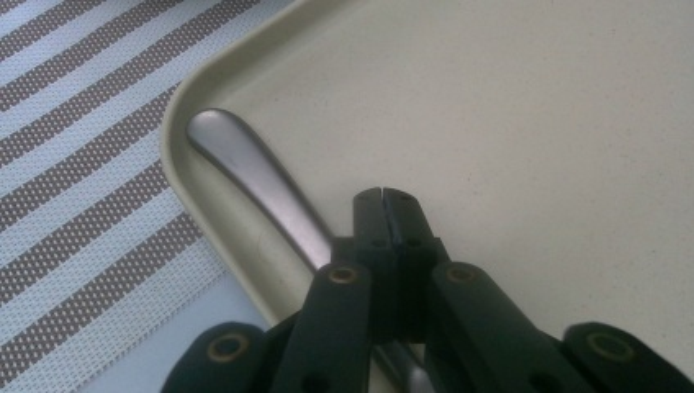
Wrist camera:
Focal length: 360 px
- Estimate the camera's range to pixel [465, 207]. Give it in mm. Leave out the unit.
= 118
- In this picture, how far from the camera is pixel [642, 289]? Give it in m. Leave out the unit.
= 0.110
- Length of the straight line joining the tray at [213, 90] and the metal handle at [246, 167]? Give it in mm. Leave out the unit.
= 31
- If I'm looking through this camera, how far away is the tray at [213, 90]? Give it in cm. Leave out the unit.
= 12.6
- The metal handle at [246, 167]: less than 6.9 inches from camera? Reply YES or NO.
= YES.
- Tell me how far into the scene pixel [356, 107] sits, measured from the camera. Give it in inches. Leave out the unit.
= 5.1
